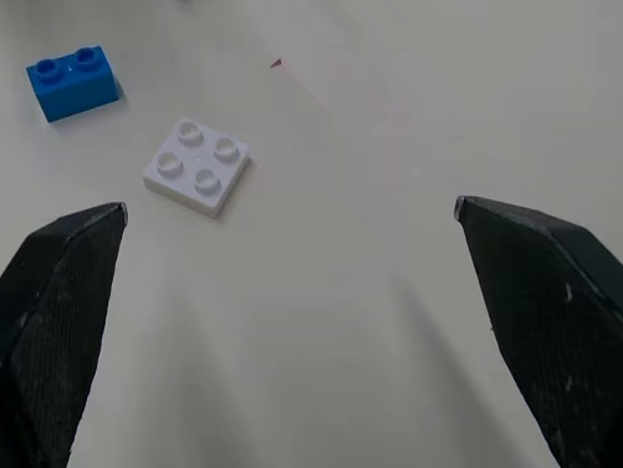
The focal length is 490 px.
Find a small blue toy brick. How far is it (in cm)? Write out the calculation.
Pixel: (73, 84)
Edges: (36, 94), (110, 69)
Span in pixels = √((110 − 36)² + (94 − 69)²) = 78 px
Physical span ≈ 3.1 cm
Distance = focal length × physical span / span in pixels = 490 × 3.1 / 78 = 19.5 cm
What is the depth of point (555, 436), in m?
0.070
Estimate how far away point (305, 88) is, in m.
0.233
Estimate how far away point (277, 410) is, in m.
0.159
